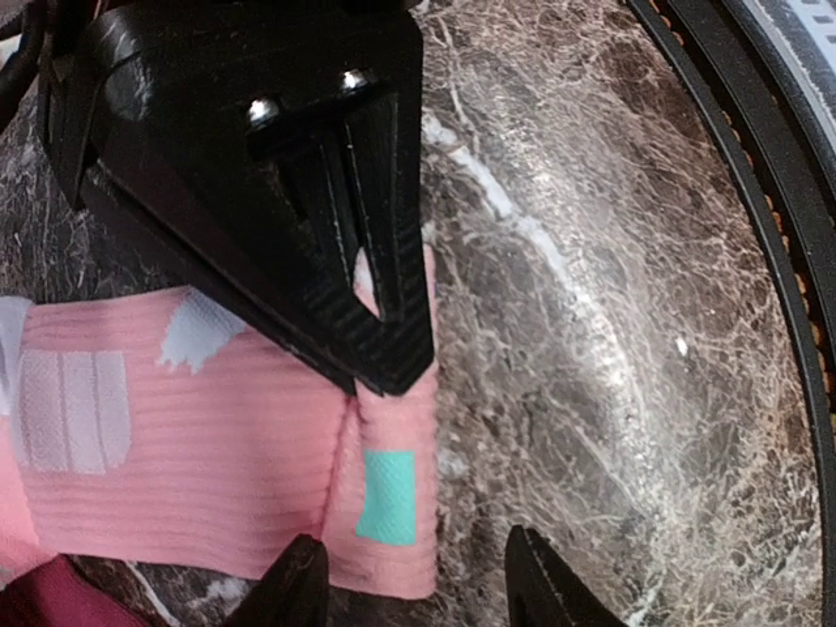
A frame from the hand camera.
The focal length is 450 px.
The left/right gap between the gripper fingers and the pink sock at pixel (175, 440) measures 7 cm left.
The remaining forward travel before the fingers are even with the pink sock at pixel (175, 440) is 3 cm.
